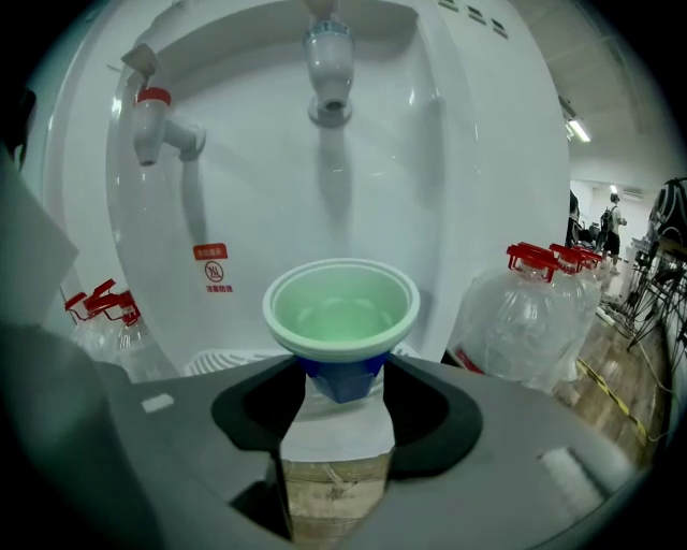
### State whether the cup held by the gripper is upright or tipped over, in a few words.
Upright, with its opening facing up.

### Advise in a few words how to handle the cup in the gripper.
Grip it gently and keep it level.

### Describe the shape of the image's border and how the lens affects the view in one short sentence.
The wide-angle lens bends straight lines and leaves dark, rounded corners around the view.

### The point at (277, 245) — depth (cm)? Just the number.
11.3

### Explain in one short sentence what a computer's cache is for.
A cache keeps frequently used data close at hand so it can be accessed faster.

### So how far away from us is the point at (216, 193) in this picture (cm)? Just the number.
9.4

